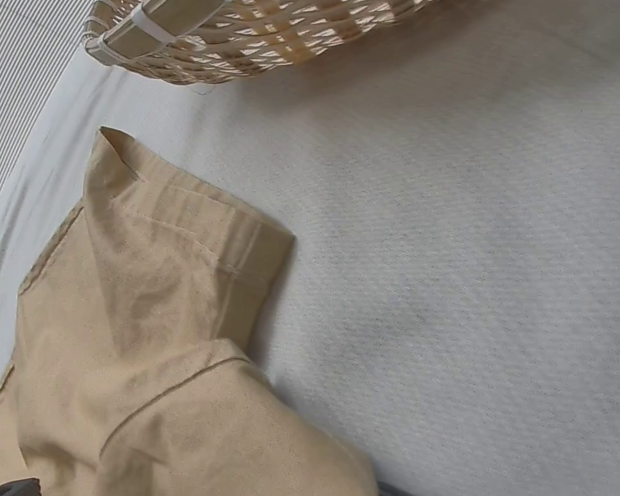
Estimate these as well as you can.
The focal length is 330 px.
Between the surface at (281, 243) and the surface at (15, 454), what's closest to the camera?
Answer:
surface at (281, 243)
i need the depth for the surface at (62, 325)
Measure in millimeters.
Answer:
202
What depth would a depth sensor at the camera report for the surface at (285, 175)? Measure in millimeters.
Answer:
139
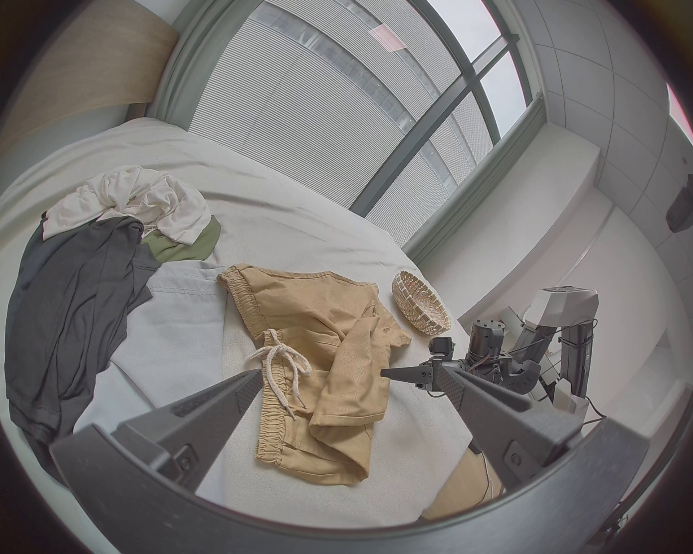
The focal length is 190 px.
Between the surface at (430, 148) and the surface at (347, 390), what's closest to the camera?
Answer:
surface at (347, 390)
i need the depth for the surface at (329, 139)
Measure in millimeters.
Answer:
1083
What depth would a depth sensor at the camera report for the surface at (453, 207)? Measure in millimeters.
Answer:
1669
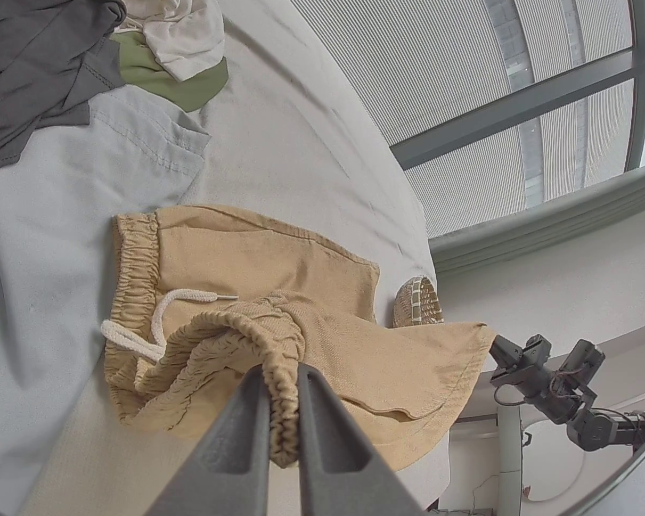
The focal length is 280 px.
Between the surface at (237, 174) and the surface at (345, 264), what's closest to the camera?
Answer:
surface at (237, 174)
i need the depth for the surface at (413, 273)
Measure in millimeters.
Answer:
924
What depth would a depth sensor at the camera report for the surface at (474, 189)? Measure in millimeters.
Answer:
1566
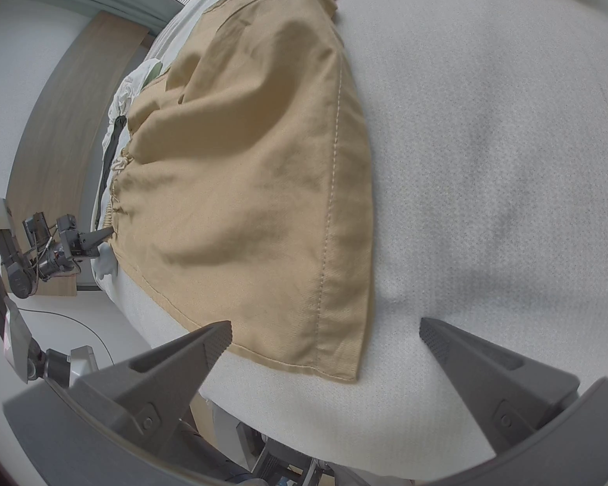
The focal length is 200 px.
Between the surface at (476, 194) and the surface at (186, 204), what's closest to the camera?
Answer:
surface at (476, 194)
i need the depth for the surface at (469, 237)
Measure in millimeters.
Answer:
57
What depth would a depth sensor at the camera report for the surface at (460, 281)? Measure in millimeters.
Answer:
59
